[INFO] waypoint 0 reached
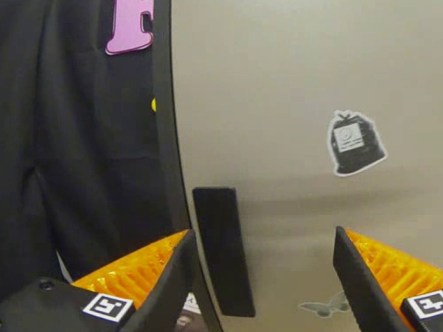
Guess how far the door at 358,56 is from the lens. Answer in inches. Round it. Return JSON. {"result_in": 6}
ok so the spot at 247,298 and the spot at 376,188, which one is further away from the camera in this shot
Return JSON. {"result": "spot at 247,298"}
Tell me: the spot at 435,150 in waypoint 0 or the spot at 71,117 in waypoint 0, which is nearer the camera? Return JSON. {"result": "spot at 435,150 in waypoint 0"}
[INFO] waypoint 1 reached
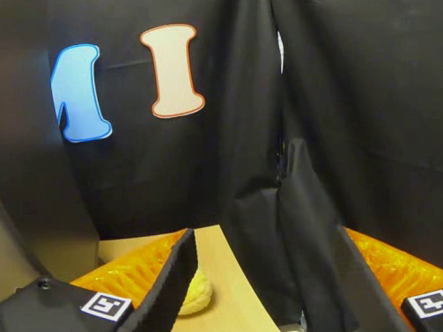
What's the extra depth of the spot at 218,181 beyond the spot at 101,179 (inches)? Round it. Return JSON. {"result_in": 5}
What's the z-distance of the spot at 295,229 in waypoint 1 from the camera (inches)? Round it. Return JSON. {"result_in": 33}
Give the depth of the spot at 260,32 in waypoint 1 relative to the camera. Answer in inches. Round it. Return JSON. {"result_in": 29}
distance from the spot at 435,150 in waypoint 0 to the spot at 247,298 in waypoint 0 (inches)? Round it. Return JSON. {"result_in": 8}
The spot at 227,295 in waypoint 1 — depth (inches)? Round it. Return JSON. {"result_in": 22}
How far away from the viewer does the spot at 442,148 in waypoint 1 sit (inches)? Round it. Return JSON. {"result_in": 14}
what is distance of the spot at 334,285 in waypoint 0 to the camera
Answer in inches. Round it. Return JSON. {"result_in": 8}
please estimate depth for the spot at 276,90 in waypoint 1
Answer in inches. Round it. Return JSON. {"result_in": 30}
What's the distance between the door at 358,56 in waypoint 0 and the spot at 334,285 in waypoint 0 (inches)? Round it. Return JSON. {"result_in": 8}
